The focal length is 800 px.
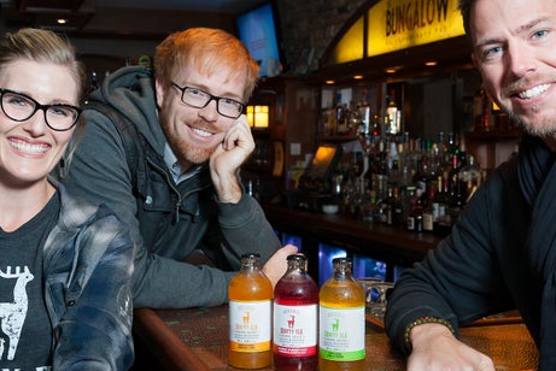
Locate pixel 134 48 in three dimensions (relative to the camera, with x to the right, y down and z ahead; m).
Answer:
(-1.81, -1.72, 10.06)

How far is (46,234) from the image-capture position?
5.81ft

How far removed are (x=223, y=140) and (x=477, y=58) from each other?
3.08ft

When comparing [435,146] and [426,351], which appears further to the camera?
[435,146]

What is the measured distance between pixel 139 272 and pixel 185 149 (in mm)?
507

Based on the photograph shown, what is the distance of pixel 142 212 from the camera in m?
2.34

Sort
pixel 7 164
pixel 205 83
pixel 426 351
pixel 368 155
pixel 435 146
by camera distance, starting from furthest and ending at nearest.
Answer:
1. pixel 368 155
2. pixel 435 146
3. pixel 205 83
4. pixel 7 164
5. pixel 426 351

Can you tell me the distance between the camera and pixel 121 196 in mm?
2130

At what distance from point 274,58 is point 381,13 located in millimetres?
2192

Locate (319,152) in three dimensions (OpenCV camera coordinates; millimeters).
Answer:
(344, -278, 6672)

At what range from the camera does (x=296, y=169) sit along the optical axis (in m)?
7.01

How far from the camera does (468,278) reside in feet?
5.91

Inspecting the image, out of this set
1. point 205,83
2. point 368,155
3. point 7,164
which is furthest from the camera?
point 368,155

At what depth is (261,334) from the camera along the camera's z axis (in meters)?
1.46

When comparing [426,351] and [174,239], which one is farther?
[174,239]

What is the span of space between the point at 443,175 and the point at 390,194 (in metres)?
0.63

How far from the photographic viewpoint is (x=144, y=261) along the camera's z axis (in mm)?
2022

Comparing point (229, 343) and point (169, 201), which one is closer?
point (229, 343)

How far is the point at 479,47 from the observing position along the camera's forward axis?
64.2 inches

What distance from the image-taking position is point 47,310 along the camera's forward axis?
1.73 m

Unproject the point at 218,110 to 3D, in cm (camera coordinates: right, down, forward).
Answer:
(-17, -22, 236)

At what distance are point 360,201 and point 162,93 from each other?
11.5ft

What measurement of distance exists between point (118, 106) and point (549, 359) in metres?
1.45
